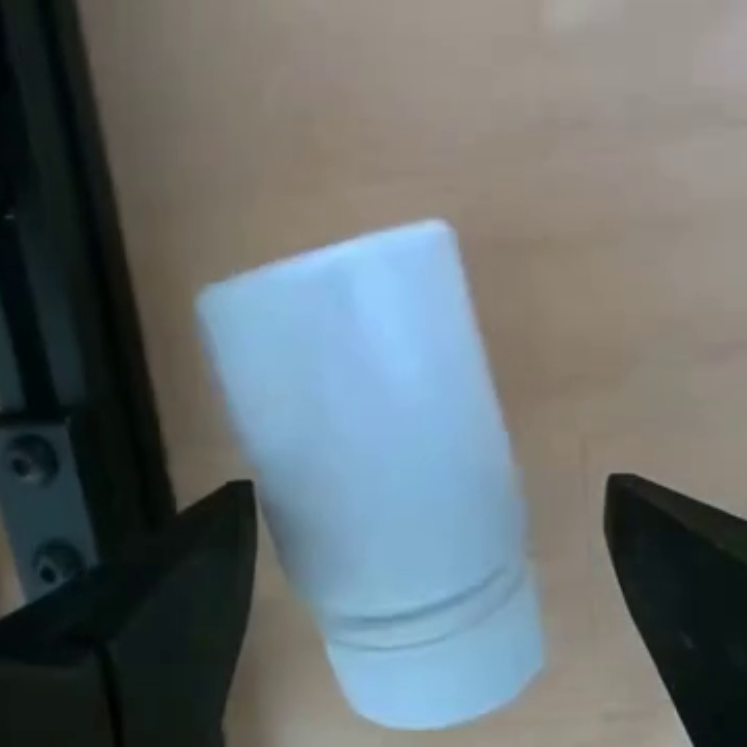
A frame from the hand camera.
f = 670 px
If I want the jaws centered on the white cap at <339, 328> vertically in the wrist view, how far up or down do I go in mm?
32 millimetres up
Figure out whether the white cap at <339, 328> lies left or right of the hand.
left
